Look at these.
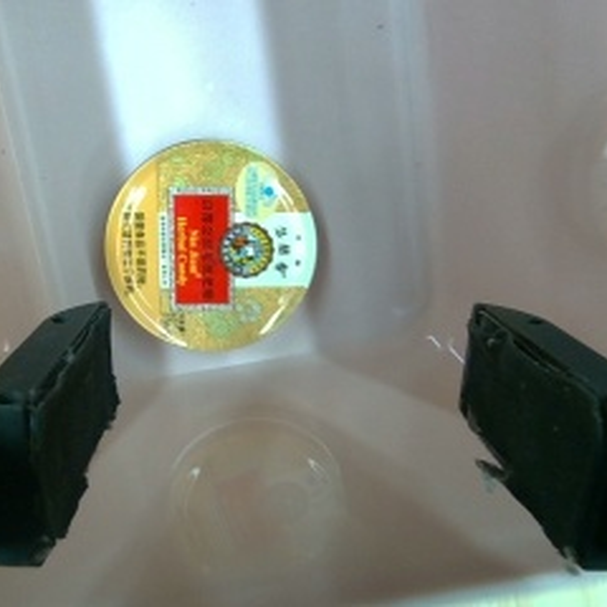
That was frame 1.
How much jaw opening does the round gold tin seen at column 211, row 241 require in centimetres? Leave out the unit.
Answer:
6.7
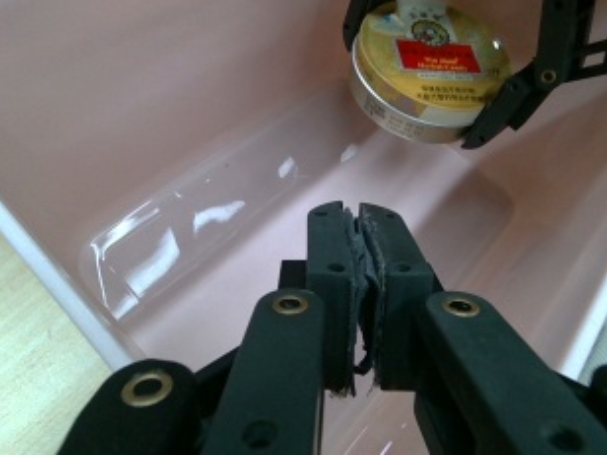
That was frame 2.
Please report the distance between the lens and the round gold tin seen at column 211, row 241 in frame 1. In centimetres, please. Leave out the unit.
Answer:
17.8
